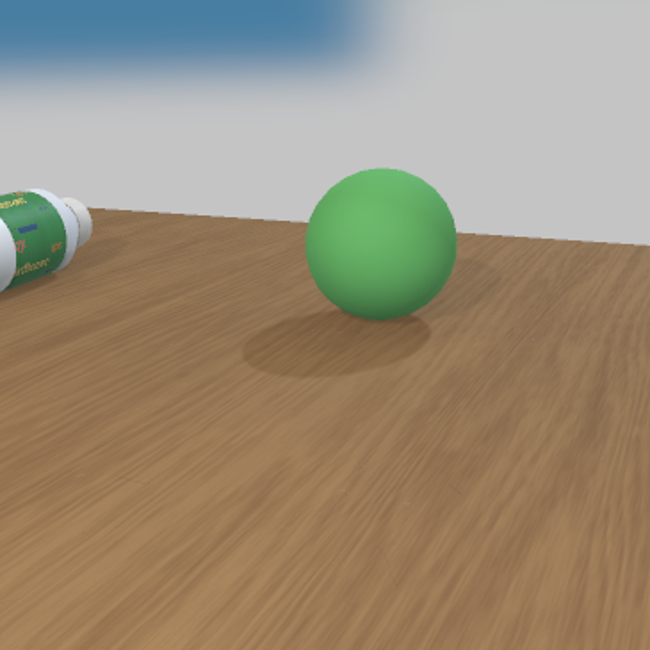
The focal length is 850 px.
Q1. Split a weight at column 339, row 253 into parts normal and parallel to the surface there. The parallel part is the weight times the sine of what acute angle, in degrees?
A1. 88

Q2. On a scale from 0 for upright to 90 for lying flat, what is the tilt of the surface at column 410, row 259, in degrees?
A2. 0

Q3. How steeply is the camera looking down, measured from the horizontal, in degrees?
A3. 16

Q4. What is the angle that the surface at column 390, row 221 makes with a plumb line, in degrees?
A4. 27

